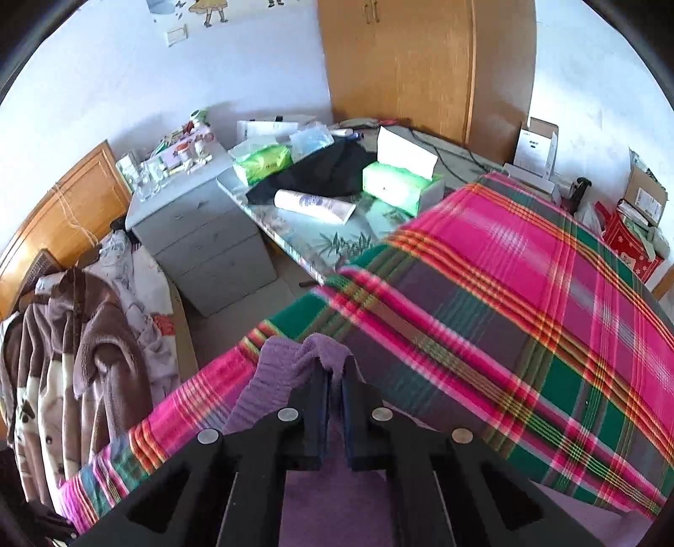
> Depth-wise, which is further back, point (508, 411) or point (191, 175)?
point (191, 175)
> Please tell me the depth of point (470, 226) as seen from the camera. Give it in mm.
about 216 millimetres
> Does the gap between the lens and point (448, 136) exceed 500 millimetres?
yep
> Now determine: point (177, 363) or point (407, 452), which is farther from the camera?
point (177, 363)
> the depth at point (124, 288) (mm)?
about 565 millimetres
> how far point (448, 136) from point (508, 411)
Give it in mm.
about 853 millimetres
